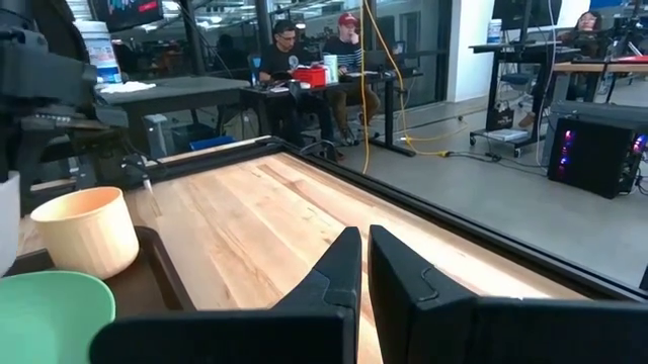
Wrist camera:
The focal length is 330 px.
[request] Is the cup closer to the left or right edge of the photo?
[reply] left
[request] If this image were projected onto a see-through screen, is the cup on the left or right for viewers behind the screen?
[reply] right
